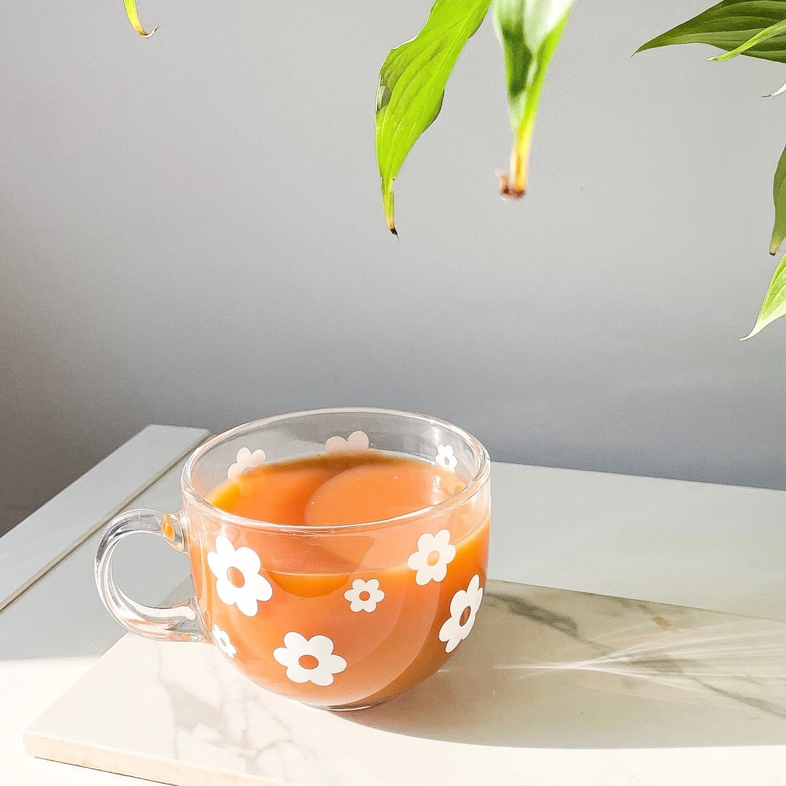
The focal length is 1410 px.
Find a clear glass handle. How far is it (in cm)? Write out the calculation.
Position in the image: (137, 611)
Edge pixels: (122, 514), (167, 639)
Size in pixels = √((167 - 122)² + (639 - 514)²) = 133 px
Real size ≈ 4.7 cm
Depth = focal length × real size / size in pixels = 1410 × 4.7 / 133 = 49.8 cm
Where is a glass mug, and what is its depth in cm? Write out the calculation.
Position in the image: (321, 575)
Edge pixels: (98, 587), (485, 549)
Size in pixels = √((485 - 98)² + (587 - 549)²) = 389 px
Real size ≈ 12.8 cm
Depth = focal length × real size / size in pixels = 1410 × 12.8 / 389 = 46.4 cm
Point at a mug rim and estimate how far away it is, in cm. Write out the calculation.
Position in the image: (366, 524)
Edge pixels: (180, 480), (489, 468)
Size in pixels = √((489 - 180)² + (480 - 468)²) = 309 px
Real size ≈ 10.5 cm
Depth = focal length × real size / size in pixels = 1410 × 10.5 / 309 = 47.9 cm
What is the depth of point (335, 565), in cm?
44.7
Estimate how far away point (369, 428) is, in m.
0.533
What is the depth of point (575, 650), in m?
0.524
